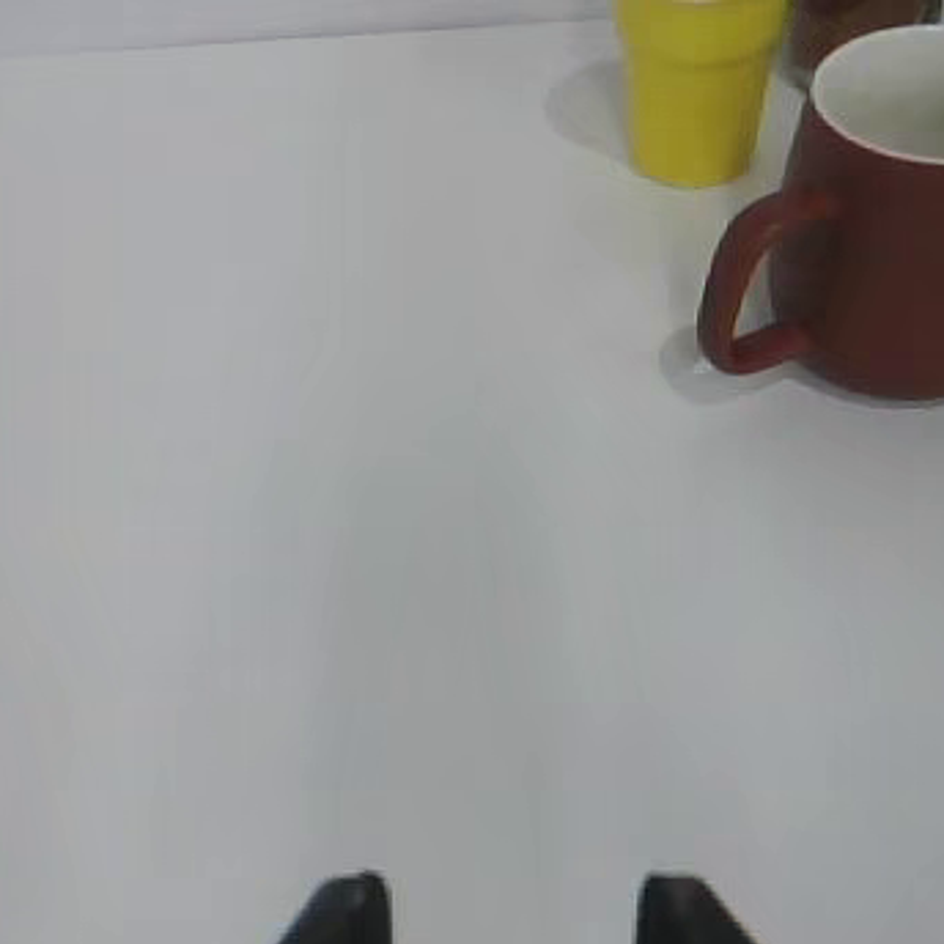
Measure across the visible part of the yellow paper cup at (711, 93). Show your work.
Real span ≈ 4.8 cm
Edges: (629, 93), (764, 93)
Span in pixels = 764 − 629 = 135 px
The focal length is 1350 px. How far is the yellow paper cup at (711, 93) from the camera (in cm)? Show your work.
Depth = focal length × real span / span in pixels = 1350 × 4.8 / 135 = 48.0 cm
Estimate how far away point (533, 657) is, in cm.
36.5
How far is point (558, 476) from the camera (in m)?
0.41
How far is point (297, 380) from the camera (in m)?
0.45
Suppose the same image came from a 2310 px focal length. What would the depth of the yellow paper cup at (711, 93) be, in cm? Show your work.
Depth = focal length × real span / span in pixels = 2310 × 4.8 / 135 = 82.1 cm
